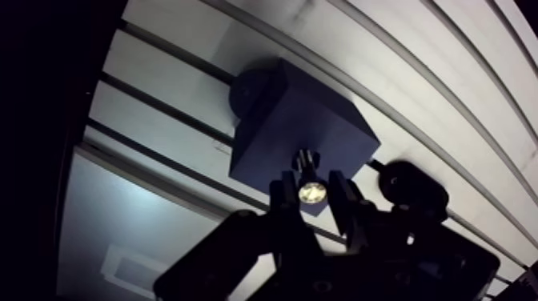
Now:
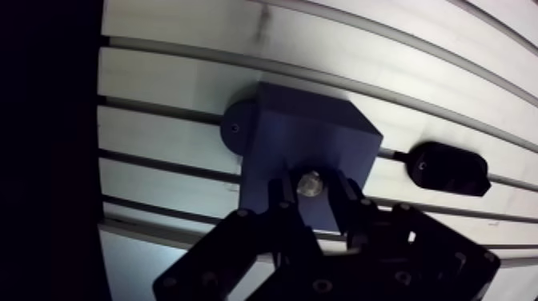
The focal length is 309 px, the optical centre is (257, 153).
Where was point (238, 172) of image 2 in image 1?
[230, 134]
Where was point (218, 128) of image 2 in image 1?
[228, 87]
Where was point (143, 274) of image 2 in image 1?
[102, 207]
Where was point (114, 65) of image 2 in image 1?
out of view
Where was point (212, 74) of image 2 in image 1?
[240, 36]
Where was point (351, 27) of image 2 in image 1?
[378, 40]
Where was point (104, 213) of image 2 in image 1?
[83, 136]
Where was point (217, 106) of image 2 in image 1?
[234, 66]
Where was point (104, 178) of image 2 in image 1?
[96, 102]
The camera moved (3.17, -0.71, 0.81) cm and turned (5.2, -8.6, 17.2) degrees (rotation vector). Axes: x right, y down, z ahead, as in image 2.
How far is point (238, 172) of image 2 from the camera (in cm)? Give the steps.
In image 1: (230, 134)
Lens distortion: small
Corrected for the turn = (230, 134) rotated by (-5.2, 8.6, -17.2) degrees = (276, 164)
Shift in x = 276 - 238 = 38 px
Pixels from centre = 276 - 257 = 19 px
Depth = (focal length * move right - pixels from centre * move ahead) / shift = (309 * 3.17 - 19 * 0.81) / 38 = (979.53 - 15.39) / 38 = 964.14 / 38 = 25.4 cm
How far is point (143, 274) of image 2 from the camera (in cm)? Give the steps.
In image 1: (102, 207)
Lens distortion: too large to triangulate
Depth ≈ 30.2 cm
